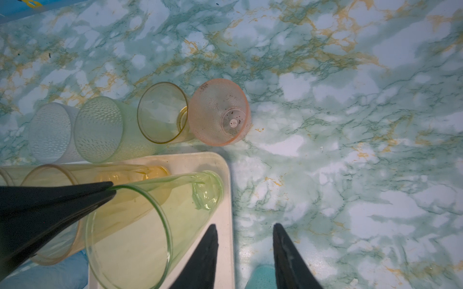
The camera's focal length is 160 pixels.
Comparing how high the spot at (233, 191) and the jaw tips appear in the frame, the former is higher.
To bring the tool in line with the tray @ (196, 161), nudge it left.
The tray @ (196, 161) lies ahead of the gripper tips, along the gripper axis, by 16.5 cm.
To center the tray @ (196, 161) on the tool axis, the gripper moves 7.4 cm left and 6.2 cm down.
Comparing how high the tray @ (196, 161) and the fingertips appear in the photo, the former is higher.
